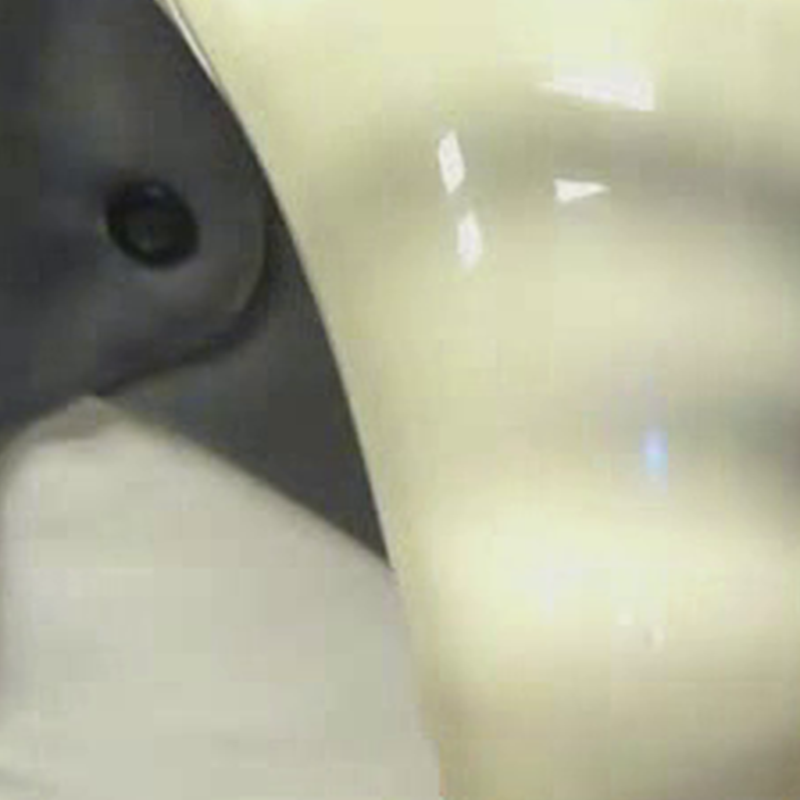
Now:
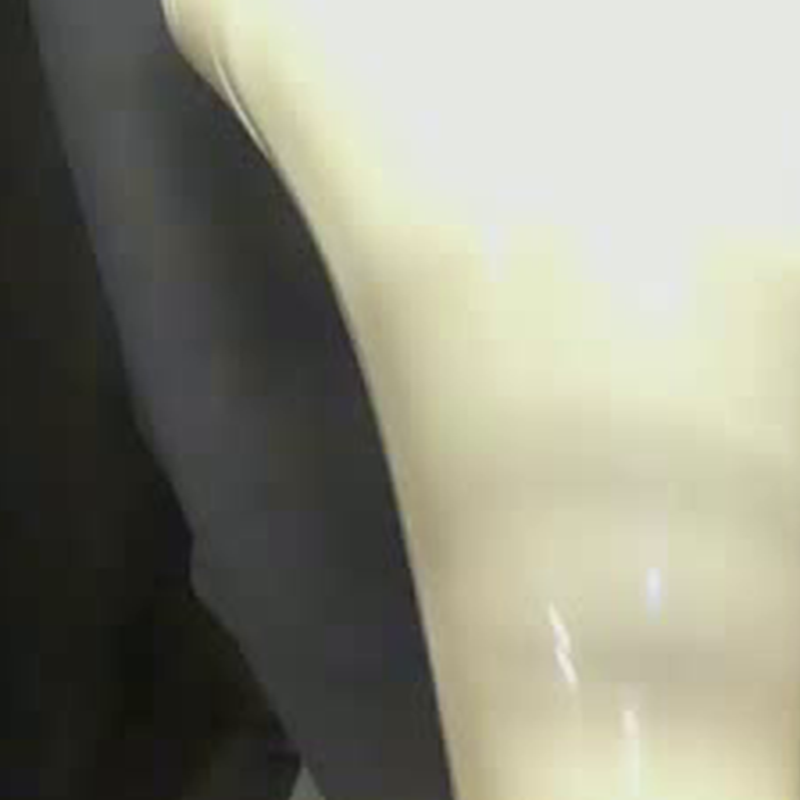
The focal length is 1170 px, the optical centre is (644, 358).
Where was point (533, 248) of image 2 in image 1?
moved
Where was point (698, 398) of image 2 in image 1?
moved
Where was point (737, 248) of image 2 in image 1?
moved
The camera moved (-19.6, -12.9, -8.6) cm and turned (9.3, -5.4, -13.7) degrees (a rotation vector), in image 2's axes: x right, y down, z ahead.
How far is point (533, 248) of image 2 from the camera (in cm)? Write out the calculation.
In image 1: it moved, so can't triangulate
Depth by eye ≈ 10.6 cm
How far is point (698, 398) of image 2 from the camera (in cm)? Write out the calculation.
In image 1: it moved, so can't triangulate
Depth by eye ≈ 10.8 cm
